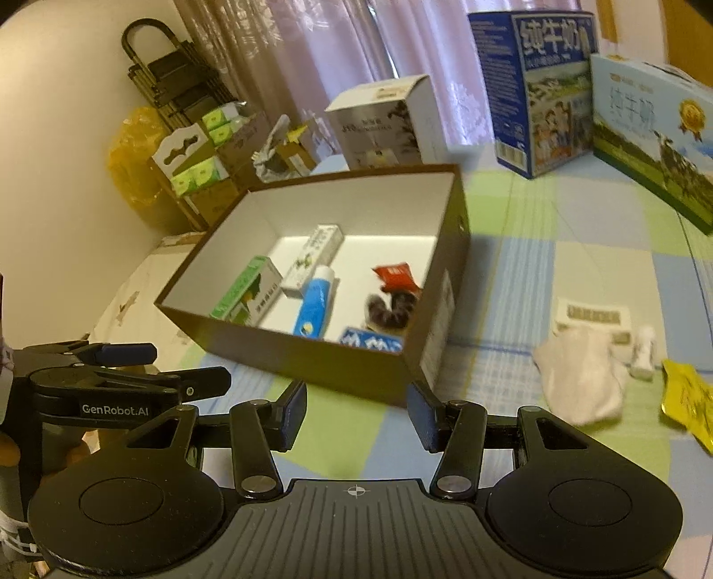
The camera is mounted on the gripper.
What's the depth of the white cloth in this frame? It may not be in the frame, in which case answer None. 8.9 inches.
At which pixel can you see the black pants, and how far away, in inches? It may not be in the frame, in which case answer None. None
